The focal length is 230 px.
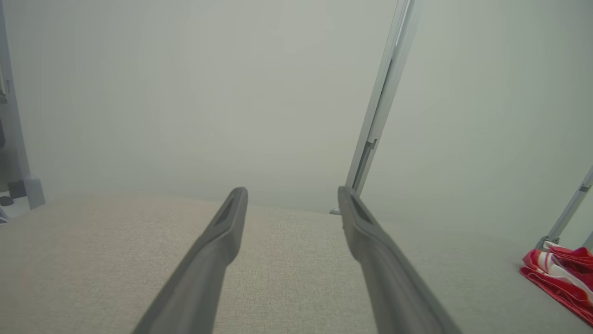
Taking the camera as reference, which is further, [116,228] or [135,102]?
[135,102]

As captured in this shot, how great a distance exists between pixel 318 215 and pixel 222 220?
15.80 inches

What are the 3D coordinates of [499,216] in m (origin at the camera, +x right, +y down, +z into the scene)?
(0.818, 0.159, 0.890)

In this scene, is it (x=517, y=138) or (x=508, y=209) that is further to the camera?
(x=508, y=209)

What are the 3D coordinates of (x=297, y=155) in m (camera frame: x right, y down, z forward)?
(0.005, -0.068, 0.714)

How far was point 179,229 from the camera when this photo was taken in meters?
0.34

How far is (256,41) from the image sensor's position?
0.59 m

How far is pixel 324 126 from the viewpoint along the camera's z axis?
2.274ft

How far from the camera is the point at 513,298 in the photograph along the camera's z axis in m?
0.32

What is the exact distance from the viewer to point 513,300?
1.051ft

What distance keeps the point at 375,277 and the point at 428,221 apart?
0.95m

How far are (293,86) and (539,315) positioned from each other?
0.67 metres

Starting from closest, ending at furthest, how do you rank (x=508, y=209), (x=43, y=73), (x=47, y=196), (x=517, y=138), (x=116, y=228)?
(x=116, y=228) < (x=43, y=73) < (x=47, y=196) < (x=517, y=138) < (x=508, y=209)

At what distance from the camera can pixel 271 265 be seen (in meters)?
0.30

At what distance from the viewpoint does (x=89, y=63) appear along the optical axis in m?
0.55

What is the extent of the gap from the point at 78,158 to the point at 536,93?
4.682 ft

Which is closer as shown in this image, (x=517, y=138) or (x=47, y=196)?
(x=47, y=196)

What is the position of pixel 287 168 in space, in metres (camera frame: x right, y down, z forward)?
(-0.028, -0.027, 0.725)

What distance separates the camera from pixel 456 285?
329 mm

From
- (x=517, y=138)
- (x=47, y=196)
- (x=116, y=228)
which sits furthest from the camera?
(x=517, y=138)

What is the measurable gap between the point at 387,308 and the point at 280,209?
0.41 meters

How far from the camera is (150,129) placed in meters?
0.62

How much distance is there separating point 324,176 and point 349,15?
18.04 inches
